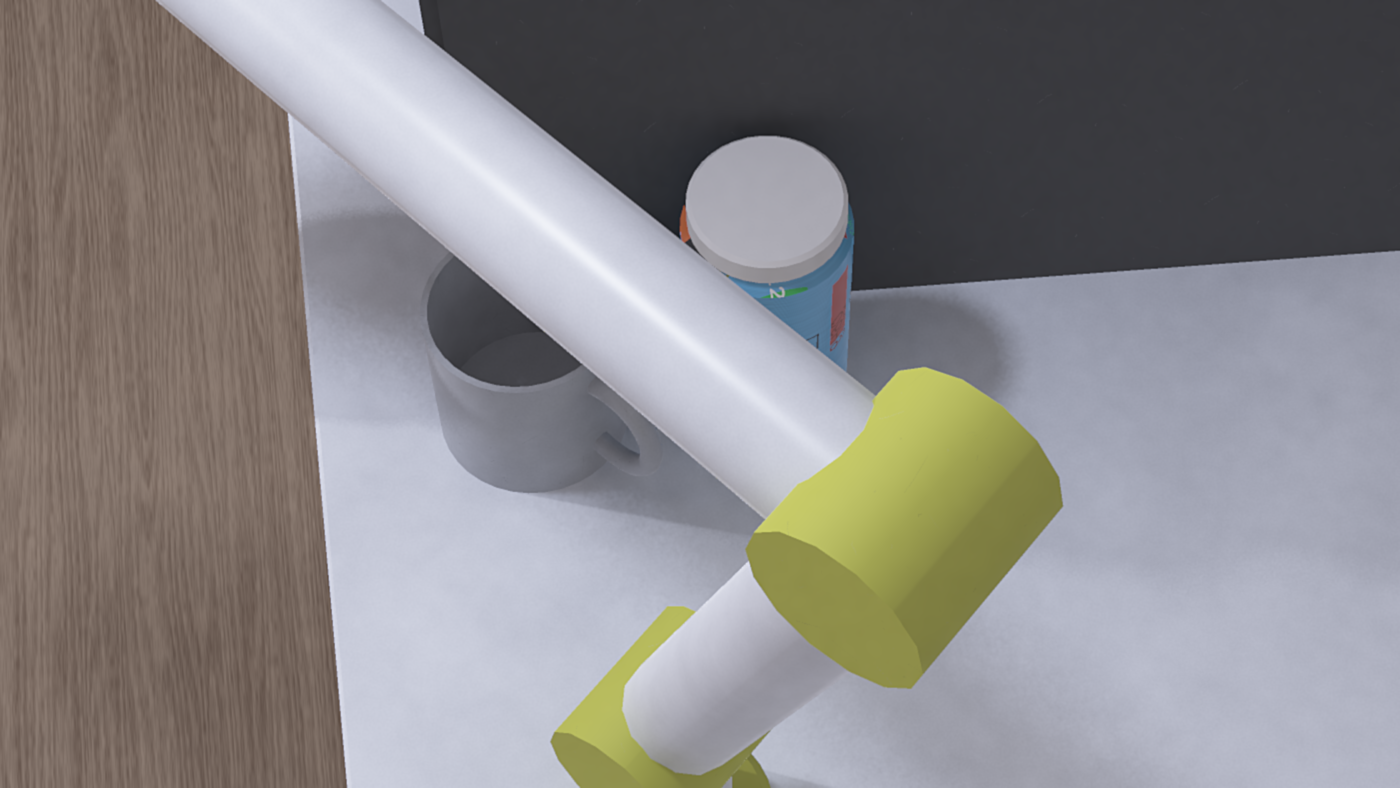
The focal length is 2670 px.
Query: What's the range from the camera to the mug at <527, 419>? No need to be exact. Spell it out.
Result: One thousand one hundred forty-nine millimetres.
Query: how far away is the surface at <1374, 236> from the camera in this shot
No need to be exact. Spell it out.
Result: One thousand two hundred fifty-one millimetres.
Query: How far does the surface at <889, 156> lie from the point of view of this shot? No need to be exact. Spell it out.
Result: One thousand one hundred sixty-eight millimetres.
